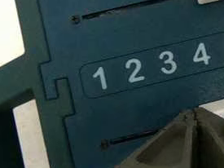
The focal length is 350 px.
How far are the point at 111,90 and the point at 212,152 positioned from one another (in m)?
0.062

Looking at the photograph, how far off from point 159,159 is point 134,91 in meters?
0.065

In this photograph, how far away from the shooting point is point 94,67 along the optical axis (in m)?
0.157

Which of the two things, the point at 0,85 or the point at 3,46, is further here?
the point at 3,46

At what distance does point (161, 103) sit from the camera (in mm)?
153

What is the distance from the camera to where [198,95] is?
5.93 inches

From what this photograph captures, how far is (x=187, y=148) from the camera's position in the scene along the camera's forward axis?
0.322 feet

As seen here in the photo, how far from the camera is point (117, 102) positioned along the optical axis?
156 mm

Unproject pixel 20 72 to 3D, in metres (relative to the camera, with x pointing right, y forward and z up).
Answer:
(-0.039, 0.162, 0.005)

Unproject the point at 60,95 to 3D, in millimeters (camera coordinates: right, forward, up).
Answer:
(-21, 159, -5)

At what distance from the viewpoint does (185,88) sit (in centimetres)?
15.1

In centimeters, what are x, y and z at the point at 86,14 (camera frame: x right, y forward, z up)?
(-1.1, 15.8, 3.1)

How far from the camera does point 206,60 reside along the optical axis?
0.493 ft

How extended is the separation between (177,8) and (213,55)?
2.6 cm

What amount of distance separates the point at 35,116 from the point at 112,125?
4.31 inches

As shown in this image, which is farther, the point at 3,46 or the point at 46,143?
the point at 3,46

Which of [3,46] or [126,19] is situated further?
[3,46]

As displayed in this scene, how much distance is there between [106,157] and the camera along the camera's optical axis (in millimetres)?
156

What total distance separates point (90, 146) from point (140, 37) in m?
0.052

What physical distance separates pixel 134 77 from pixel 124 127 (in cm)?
2.2

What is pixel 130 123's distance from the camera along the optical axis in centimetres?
15.5
